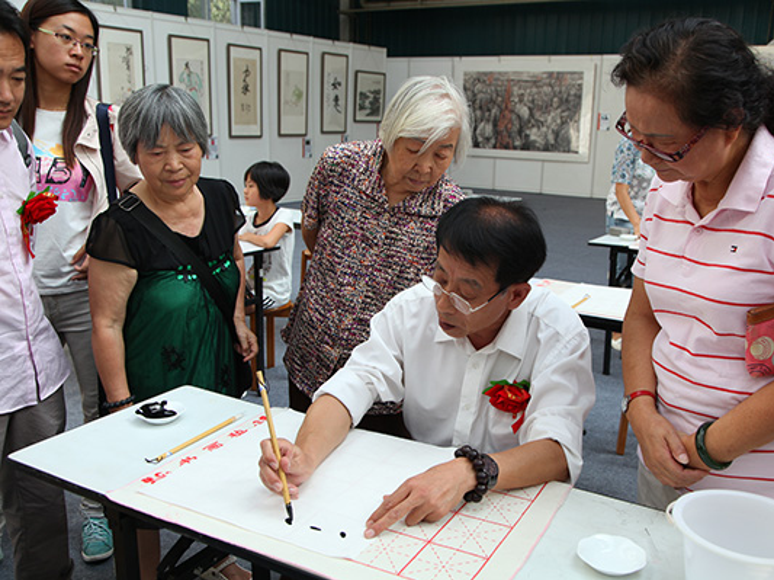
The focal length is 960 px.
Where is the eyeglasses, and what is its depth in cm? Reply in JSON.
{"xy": [655, 150], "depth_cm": 144.6}
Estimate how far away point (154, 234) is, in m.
1.98
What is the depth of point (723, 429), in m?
1.46
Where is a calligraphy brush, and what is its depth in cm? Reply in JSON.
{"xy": [275, 445], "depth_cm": 152.6}
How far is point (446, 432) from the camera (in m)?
1.83
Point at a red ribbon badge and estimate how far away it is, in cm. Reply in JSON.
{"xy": [37, 212], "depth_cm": 193.3}
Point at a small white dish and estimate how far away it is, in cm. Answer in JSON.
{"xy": [612, 554], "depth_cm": 140.3}
